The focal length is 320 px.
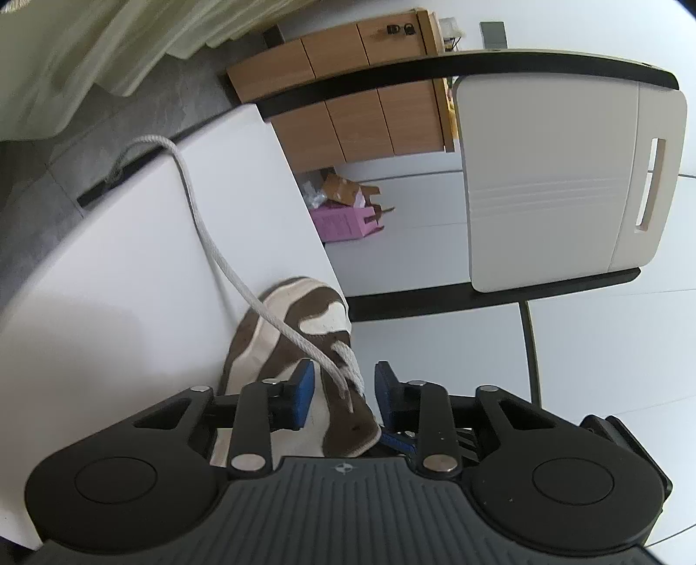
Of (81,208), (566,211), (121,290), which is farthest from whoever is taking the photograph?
(81,208)

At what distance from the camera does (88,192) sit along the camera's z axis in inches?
15.86

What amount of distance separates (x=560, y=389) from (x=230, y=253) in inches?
29.92

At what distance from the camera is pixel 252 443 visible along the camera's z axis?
0.065m

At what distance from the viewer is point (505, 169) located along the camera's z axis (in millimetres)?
301

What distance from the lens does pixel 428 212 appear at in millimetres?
1165

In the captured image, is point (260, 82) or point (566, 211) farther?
point (260, 82)

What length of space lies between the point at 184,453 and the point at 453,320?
0.851 meters

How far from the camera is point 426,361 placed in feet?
2.596

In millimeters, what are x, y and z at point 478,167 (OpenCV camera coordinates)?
(142, -131, 305)

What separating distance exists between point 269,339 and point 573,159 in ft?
1.178

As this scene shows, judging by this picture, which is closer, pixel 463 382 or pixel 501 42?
pixel 463 382

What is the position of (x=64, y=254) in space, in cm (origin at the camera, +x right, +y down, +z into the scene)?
(-12.4, -1.7, 10.4)

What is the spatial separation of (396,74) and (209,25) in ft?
1.234

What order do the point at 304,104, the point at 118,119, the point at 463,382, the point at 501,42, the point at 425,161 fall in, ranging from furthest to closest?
the point at 425,161 > the point at 501,42 > the point at 463,382 > the point at 118,119 > the point at 304,104

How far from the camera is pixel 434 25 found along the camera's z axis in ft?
1.872

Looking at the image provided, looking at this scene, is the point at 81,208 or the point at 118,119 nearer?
the point at 81,208

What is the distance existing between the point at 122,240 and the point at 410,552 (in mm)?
173

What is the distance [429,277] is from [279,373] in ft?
2.717

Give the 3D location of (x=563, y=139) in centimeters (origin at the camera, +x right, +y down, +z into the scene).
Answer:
(23.4, -16.2, 26.1)

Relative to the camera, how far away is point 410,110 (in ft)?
2.417

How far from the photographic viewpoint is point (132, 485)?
46 millimetres

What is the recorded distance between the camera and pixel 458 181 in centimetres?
123.9
